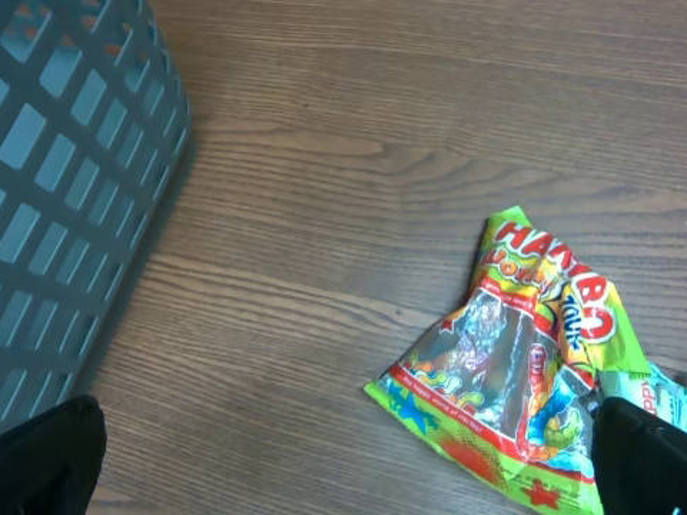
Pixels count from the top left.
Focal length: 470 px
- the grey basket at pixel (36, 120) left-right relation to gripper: left
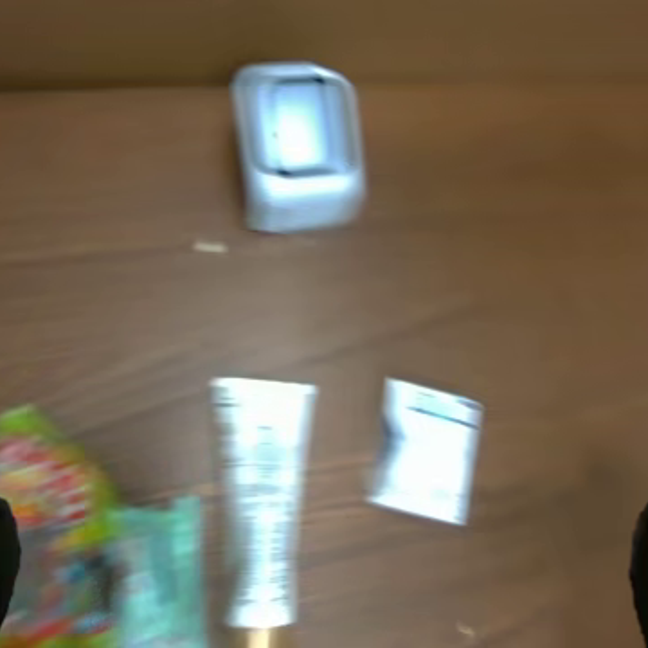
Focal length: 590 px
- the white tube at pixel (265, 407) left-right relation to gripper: left
